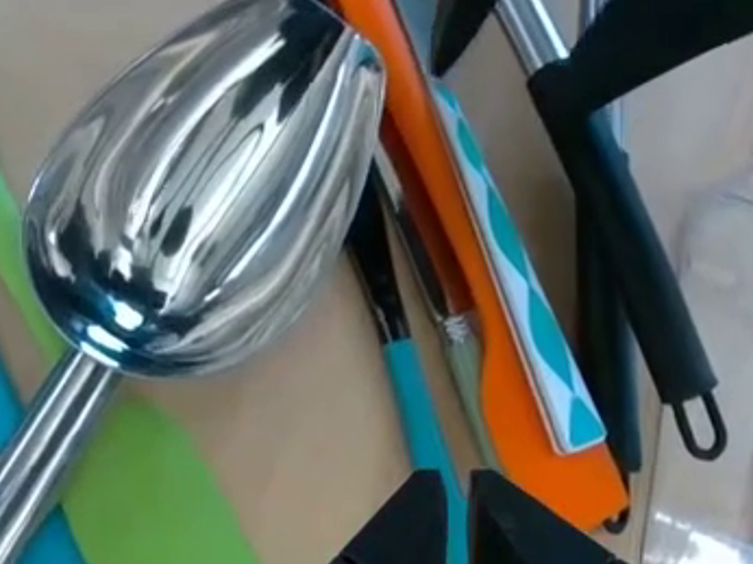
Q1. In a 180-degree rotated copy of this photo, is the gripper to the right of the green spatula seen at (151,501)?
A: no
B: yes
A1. A: no

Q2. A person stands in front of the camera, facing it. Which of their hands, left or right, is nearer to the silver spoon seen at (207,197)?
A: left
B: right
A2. B: right

